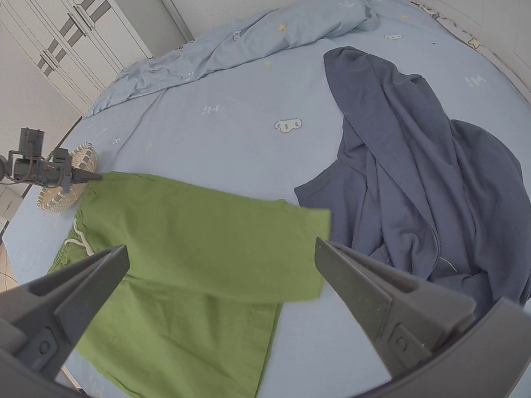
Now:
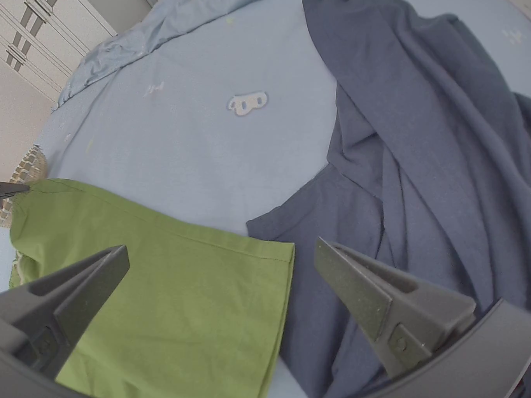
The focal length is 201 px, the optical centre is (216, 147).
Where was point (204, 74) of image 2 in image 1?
[253, 103]
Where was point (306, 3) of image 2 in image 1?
[326, 58]
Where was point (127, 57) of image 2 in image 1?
[174, 80]
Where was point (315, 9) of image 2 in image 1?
[332, 64]
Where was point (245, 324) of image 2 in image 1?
[301, 235]
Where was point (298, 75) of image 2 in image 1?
[320, 110]
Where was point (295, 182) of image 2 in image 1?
[320, 168]
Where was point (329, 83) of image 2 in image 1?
[339, 116]
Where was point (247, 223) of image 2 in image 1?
[295, 189]
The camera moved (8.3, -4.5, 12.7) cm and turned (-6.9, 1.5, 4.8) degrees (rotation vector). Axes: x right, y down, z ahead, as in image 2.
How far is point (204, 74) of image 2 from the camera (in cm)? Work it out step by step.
Same point in image 1: (253, 103)
Lens distortion: small
Without the rotation = (253, 103) rotated by (6.9, -1.5, -4.8) degrees = (244, 74)
Parallax in x = 244 - 204 = 40 px
Pixels from centre = 244 - 216 = 28 px
Depth = (focal length * move right - pixels from centre * move ahead) / parallax = (201 * 8.3 - 28 * 12.7) / 40 = (1668.3 - 355.6) / 40 = 1312.7 / 40 = 32.8 cm
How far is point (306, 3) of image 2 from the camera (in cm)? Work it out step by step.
Same point in image 1: (326, 58)
Lens distortion: too large to triangulate
Depth by eye: about 27.7 cm
